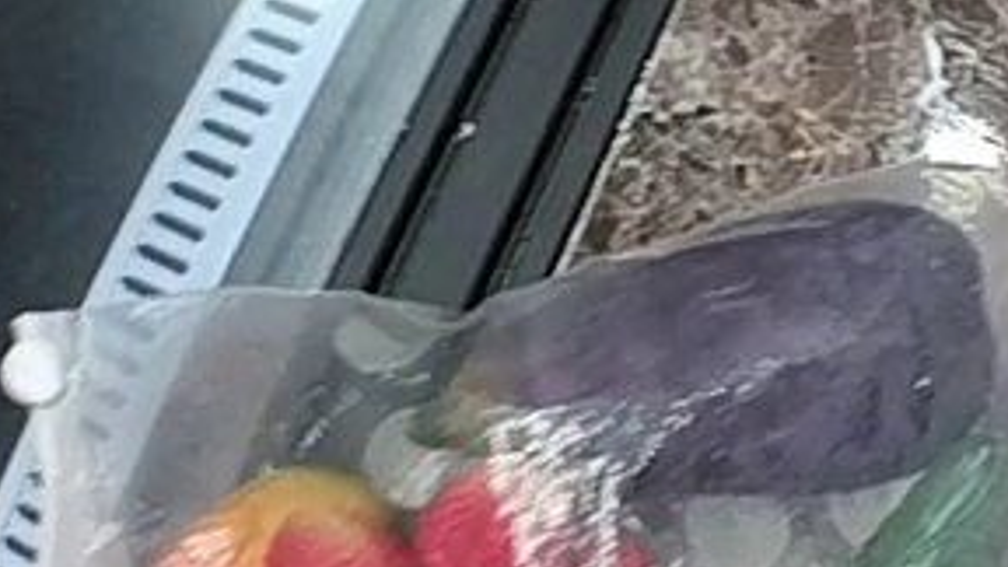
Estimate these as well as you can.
**Question:** How much does the food at <803, 351> measure along its longest side? Round it.
**Answer:** My estimate is 0.13 meters.

**Question:** need width of the food at <803, 351>
Round it.
**Answer:** Approximately 0.06 meters.

**Question:** The food at <803, 351> — depth? Round it.
**Answer:** 0.27 meters.

